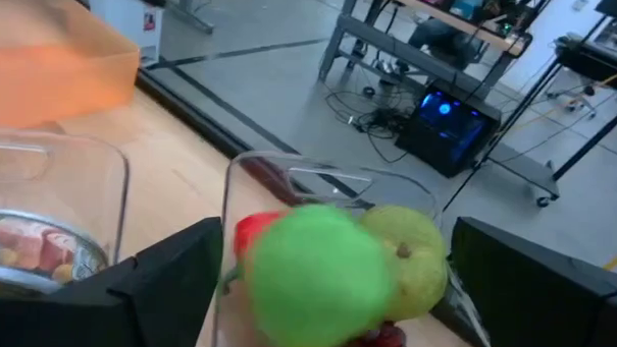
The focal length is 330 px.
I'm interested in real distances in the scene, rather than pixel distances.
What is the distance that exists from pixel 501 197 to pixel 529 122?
1523mm

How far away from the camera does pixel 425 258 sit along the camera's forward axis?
212 millimetres

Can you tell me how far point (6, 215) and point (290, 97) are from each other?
230.1 cm

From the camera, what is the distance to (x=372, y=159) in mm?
2089

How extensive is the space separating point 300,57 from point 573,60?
203.6 cm

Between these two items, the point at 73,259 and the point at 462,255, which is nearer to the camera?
the point at 462,255

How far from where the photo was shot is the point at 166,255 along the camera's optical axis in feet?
0.244

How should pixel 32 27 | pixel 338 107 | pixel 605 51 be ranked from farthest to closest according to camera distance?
1. pixel 338 107
2. pixel 605 51
3. pixel 32 27

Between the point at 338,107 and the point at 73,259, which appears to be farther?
the point at 338,107

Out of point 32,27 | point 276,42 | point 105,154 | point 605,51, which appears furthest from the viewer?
point 276,42

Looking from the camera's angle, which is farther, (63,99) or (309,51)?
(309,51)

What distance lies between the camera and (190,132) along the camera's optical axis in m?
0.402

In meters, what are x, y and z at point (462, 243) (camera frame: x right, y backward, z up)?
(0.046, -0.099, -0.021)

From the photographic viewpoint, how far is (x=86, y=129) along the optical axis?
34.9 cm

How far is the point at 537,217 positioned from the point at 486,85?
0.895 meters

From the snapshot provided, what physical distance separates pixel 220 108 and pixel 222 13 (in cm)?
181.8

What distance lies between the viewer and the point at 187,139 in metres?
0.390

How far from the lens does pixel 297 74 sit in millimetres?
2726

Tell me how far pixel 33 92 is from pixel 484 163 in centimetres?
257.1

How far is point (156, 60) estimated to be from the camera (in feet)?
7.116

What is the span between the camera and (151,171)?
0.335 m

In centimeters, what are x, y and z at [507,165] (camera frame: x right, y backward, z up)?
(135.6, -224.4, 5.6)

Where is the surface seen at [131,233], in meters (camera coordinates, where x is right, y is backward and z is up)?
(-0.150, -0.275, -0.051)
